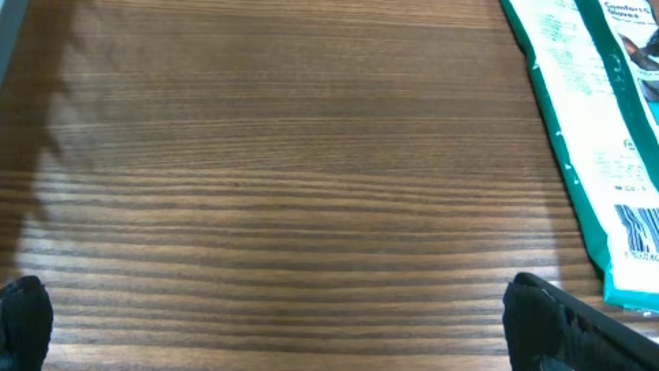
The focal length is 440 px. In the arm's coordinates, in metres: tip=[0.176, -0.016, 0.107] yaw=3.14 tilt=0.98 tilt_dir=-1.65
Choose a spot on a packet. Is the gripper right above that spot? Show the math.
Packet: at (628, 116)
Spot straight below the gripper: (243, 350)
Gap right in the picture ≈ 0.246 m
Gap up in the picture ≈ 0.142 m
Picture right, in the arm's axes = (cos(yaw), sin(yaw)) = (cos(3.14), sin(3.14)) = (-1.000, 0.002)
Picture up, in the arm's axes = (-sin(yaw), cos(yaw)) = (-0.002, -1.000)
Move = gap right × picture right + gap up × picture up = 0.246 × (-1.000, 0.002) + 0.142 × (-0.002, -1.000) = (-0.246, -0.142) m
New position = tip + move = (0.176, -0.016) + (-0.246, -0.142) = (-0.070, -0.158) m
Distance to move = √((-0.246)² + (-0.142)²) = 0.284 m
Lined up (within 0.02 m)? 0.284 ≥ 0.02, so no
